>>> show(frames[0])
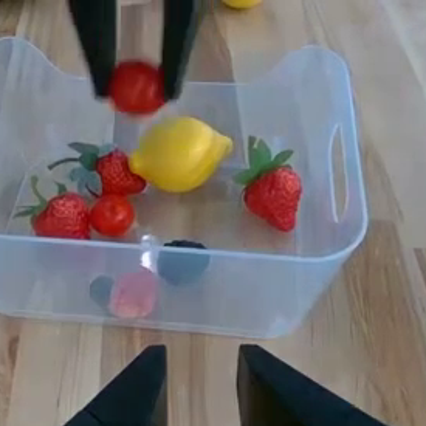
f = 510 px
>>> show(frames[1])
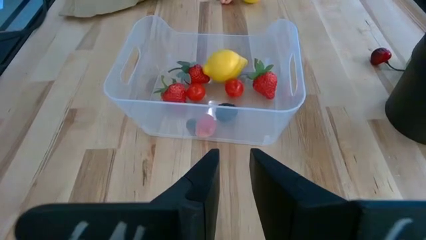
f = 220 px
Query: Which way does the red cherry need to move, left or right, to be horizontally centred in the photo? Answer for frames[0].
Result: right
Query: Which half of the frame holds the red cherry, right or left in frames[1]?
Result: right
